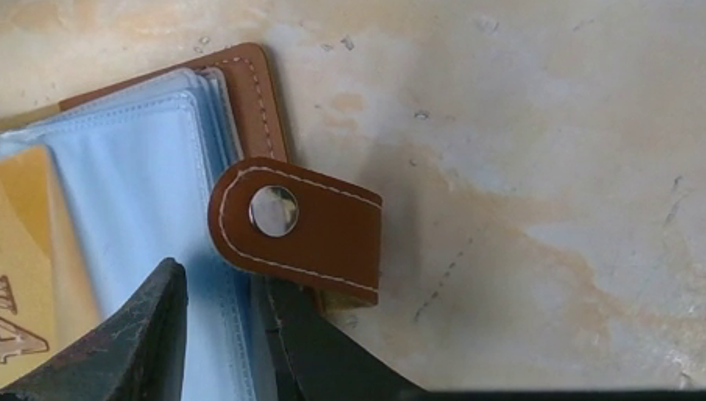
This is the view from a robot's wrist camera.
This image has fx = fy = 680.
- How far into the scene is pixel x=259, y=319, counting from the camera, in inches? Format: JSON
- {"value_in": 5}
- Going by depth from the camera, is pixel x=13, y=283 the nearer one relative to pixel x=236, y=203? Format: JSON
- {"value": false}
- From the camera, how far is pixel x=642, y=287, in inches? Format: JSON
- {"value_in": 5}
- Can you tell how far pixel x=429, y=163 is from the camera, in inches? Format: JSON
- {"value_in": 6}
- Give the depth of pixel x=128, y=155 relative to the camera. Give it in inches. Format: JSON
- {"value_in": 6}
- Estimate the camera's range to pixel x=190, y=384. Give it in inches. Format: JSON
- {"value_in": 6}
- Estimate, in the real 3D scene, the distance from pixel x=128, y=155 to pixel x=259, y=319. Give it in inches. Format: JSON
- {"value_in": 2}
